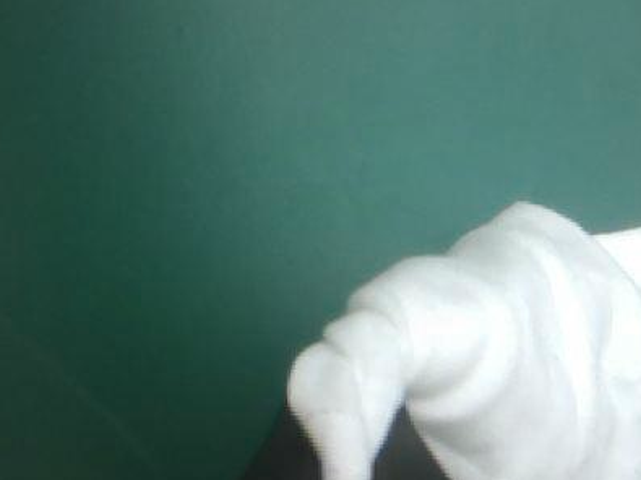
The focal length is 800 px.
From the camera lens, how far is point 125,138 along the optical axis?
264 mm

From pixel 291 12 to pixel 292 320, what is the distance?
103mm

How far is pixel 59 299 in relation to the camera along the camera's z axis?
0.843 ft

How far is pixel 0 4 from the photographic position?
273mm

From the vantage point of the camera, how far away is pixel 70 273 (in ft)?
0.85

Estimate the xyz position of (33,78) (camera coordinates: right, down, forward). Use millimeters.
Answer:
(-94, -53, 269)

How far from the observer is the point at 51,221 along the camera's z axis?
0.26 metres

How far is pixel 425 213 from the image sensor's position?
25.5 cm

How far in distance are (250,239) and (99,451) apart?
8.0 cm

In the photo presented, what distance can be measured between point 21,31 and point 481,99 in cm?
15.3

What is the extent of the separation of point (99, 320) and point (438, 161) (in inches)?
4.69

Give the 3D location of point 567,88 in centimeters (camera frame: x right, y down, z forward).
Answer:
(8.0, -4.9, 25.9)

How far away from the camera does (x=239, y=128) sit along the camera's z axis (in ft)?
0.86

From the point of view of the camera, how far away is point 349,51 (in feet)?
0.87

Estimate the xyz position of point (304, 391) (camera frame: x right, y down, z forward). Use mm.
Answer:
(-2, 20, 105)

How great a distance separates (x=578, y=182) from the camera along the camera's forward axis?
0.25m

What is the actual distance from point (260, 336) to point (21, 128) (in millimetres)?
104

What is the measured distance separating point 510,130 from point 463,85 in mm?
21
